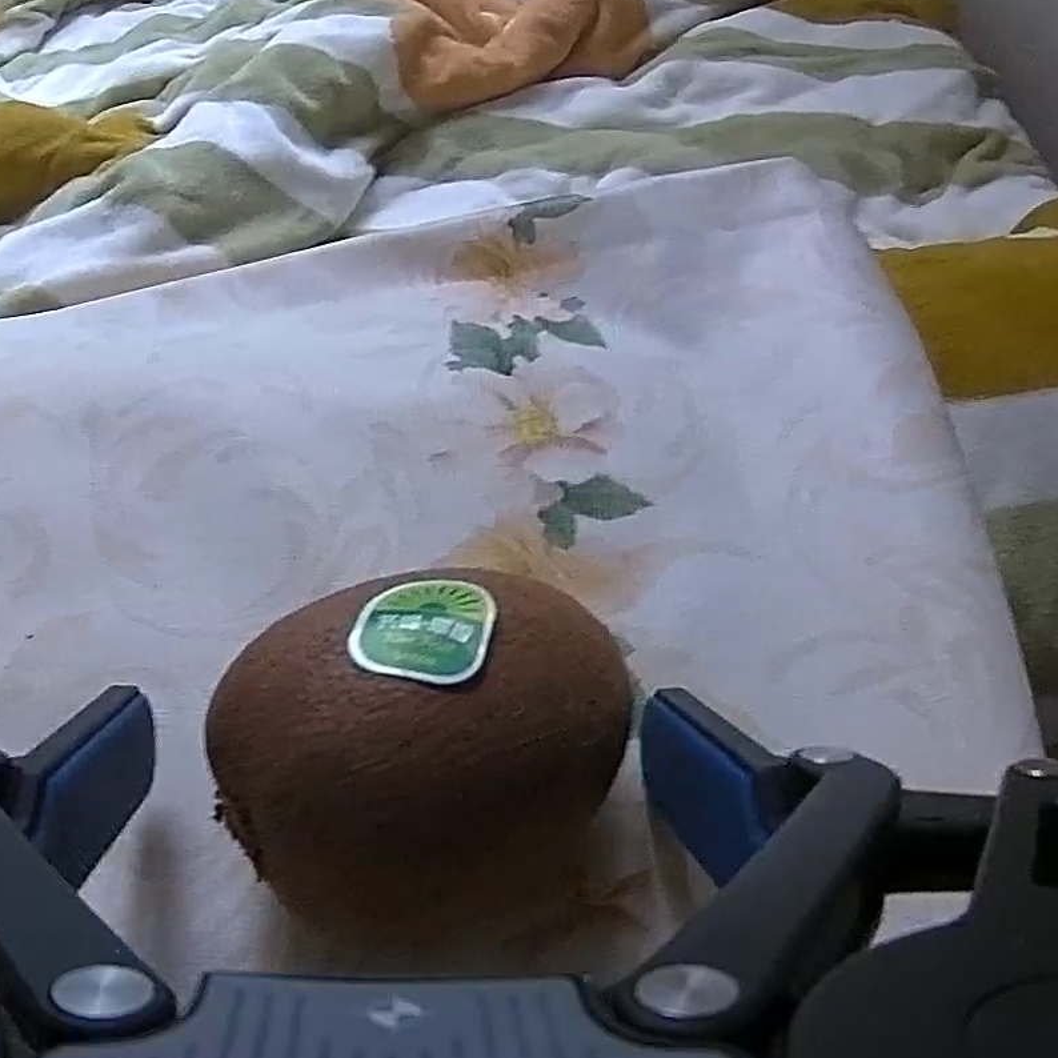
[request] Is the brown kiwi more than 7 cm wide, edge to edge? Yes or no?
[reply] no
